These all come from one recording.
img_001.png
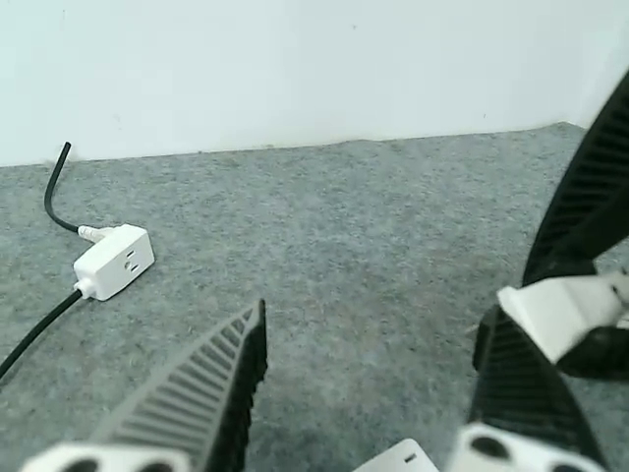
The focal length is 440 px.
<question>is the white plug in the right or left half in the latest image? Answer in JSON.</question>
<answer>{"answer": "left"}</answer>
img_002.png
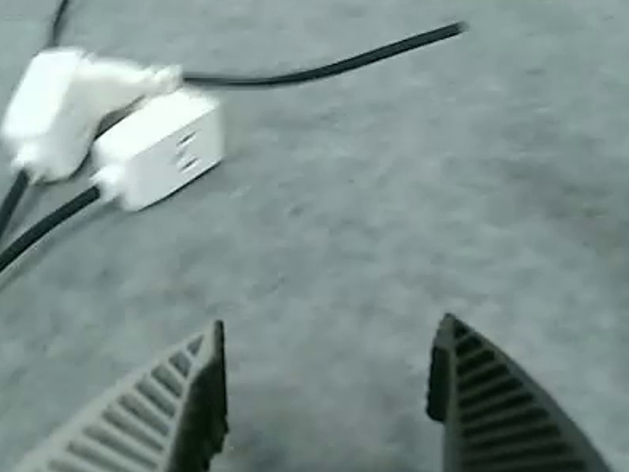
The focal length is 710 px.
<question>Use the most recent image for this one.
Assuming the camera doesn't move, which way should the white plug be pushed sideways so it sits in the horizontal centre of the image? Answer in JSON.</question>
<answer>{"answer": "right"}</answer>
